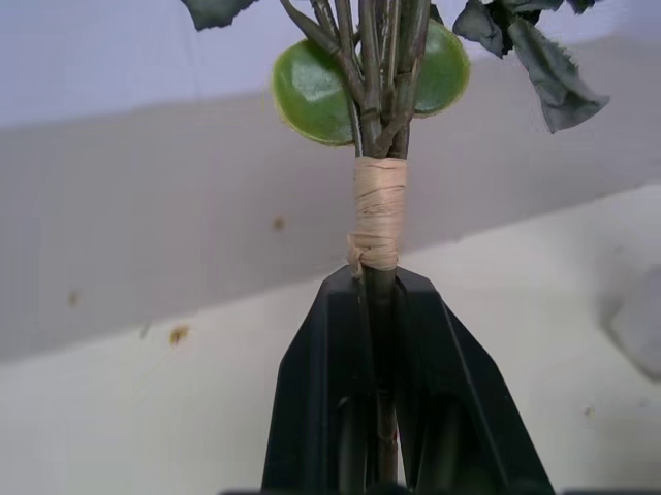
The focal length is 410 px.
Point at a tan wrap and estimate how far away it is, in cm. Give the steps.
Position in the image: (376, 211)
Edges: (373, 267), (383, 159)
Span in pixels = √((383 − 373)² + (267 − 159)²) = 108 px
Real span ≈ 2.3 cm
Distance = focal length × real span / span in pixels = 410 × 2.3 / 108 = 8.7 cm
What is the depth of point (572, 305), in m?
0.30
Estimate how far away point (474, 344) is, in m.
0.07
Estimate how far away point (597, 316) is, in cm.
29.4
